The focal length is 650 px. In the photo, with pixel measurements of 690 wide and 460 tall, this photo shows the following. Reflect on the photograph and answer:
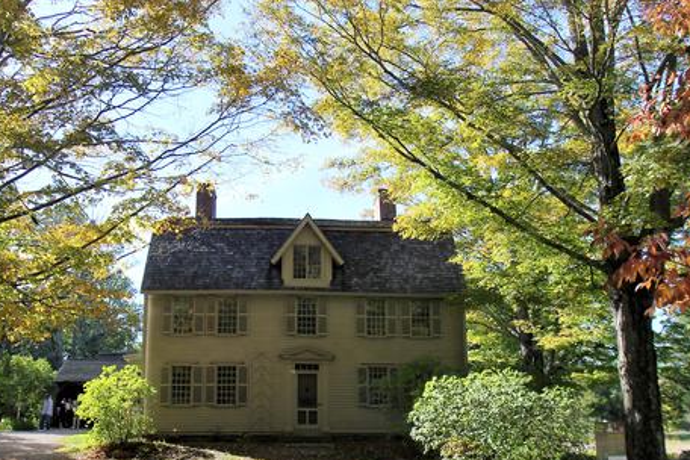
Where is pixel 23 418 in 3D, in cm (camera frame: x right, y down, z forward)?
(-1731, 1013, 3285)

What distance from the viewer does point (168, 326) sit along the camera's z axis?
21.2 meters

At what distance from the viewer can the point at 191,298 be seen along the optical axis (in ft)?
70.8

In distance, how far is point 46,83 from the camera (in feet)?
35.3

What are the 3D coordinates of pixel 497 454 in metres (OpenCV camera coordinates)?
(2.58, 3.85, 11.01)

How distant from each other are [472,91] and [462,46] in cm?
163

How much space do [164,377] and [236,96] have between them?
12271 millimetres

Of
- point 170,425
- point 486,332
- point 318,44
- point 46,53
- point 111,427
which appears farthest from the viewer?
point 486,332

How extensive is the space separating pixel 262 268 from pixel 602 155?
1219cm

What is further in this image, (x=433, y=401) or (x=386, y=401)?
(x=386, y=401)

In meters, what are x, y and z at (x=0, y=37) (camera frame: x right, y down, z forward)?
(-6.09, -3.39, 11.26)

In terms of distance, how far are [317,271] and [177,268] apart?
4.80 metres

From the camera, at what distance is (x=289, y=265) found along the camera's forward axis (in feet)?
73.1

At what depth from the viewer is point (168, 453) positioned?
16.7 metres

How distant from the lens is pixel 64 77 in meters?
10.6

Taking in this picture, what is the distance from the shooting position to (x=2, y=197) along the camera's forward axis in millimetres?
10784

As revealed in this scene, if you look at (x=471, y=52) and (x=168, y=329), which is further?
(x=168, y=329)

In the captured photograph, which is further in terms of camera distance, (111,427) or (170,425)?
(170,425)

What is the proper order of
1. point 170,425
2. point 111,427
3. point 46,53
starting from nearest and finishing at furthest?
point 46,53
point 111,427
point 170,425

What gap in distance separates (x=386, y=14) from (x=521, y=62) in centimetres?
336

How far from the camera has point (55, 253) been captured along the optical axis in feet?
39.3

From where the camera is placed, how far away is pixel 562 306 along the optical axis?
21.4 m

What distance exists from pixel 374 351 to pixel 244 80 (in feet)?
42.2
